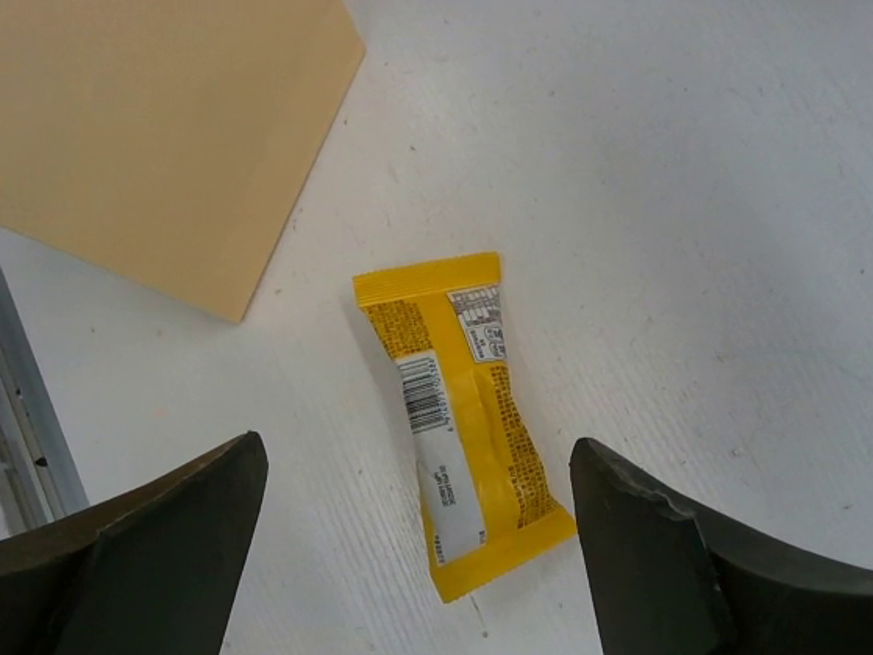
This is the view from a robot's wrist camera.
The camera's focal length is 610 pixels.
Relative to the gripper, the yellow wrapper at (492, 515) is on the right.
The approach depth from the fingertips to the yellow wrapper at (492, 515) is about 0.03 m.
